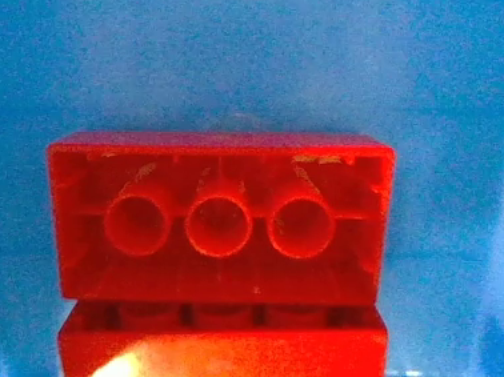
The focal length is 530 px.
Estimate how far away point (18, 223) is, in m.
0.126
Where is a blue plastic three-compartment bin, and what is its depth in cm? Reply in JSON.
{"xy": [486, 52], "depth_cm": 10.8}
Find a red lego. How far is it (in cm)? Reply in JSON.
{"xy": [219, 255], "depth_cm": 9.8}
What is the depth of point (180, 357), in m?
0.099
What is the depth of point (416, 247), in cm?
12.6
